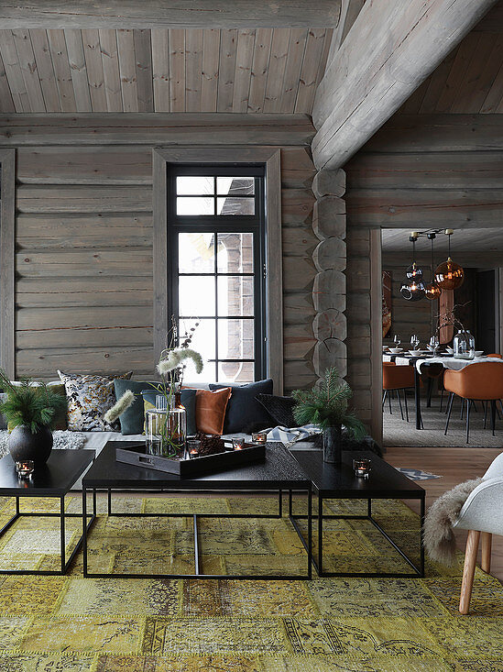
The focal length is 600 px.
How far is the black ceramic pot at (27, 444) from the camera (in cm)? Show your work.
Opposite edges: (7, 444), (53, 444)
True size ≈ 24.2 cm
Apparent size = 53 - 7 = 46 px
Depth = focal length × true size / apparent size = 600 × 24.2 / 46 = 315.7 cm
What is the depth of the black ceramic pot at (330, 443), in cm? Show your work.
Opposite edges: (331, 426), (332, 464)
True size ≈ 20.9 cm
Apparent size = √((332 - 331)² + (464 - 426)²) = 38 px
Depth = focal length × true size / apparent size = 600 × 20.9 / 38 = 330.0 cm
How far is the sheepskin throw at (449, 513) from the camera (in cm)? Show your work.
Opposite edges: (478, 477), (448, 566)
True size ≈ 39.0 cm
Apparent size = √((478 - 448)² + (566 - 477)²) = 94 px
Depth = focal length × true size / apparent size = 600 × 39.0 / 94 = 248.9 cm
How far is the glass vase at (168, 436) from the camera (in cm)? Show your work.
Opposite edges: (166, 409), (166, 457)
True size ≈ 26.0 cm
Apparent size = 457 - 409 = 48 px
Depth = focal length × true size / apparent size = 600 × 26.0 / 48 = 325.0 cm
